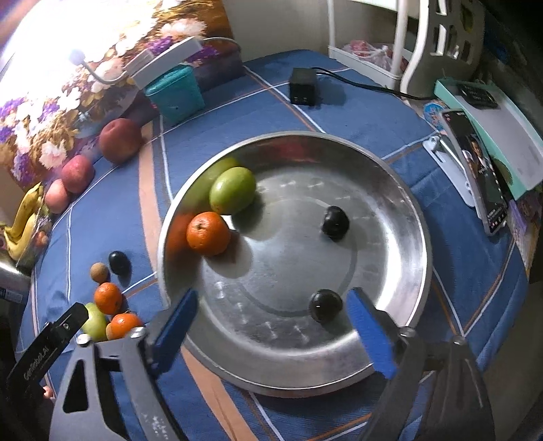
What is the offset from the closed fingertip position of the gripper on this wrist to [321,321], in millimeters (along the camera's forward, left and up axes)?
(16, -38, -31)

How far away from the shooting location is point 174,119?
27.7 cm

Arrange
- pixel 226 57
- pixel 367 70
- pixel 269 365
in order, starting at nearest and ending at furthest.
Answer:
pixel 269 365 → pixel 226 57 → pixel 367 70

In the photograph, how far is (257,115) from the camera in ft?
0.857

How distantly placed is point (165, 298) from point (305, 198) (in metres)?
0.158

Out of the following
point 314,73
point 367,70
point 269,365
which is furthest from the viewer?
point 367,70

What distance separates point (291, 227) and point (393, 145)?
17.6 centimetres

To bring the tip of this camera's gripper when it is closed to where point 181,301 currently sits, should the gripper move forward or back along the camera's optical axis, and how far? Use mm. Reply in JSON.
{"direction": "back", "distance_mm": 36}

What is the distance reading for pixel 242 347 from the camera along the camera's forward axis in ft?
0.497

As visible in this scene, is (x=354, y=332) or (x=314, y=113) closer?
(x=354, y=332)

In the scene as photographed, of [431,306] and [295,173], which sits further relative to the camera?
[295,173]

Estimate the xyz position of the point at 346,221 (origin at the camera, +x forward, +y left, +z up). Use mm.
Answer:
(168, -64, 10)

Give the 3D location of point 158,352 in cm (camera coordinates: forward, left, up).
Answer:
(6.1, 4.2, -4.5)

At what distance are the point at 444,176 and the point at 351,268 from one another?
0.610 feet

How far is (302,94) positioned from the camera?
24.3 cm

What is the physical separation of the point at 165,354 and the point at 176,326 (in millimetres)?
16

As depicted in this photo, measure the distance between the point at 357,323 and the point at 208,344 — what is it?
0.112 m

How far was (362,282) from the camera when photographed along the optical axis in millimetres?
163

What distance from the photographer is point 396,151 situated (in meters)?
0.211

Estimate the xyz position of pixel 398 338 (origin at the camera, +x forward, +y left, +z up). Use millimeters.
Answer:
(63, -50, -41)

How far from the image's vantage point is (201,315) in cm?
16.2

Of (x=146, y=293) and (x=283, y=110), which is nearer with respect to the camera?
(x=146, y=293)

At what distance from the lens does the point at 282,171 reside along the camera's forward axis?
0.694 feet

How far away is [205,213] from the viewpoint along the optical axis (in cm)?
17.7

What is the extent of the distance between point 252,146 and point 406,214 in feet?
0.531

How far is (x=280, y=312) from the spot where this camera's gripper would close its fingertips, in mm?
47

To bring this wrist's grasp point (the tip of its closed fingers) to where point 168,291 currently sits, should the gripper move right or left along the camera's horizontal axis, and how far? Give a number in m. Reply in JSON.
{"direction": "left", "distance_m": 0.086}
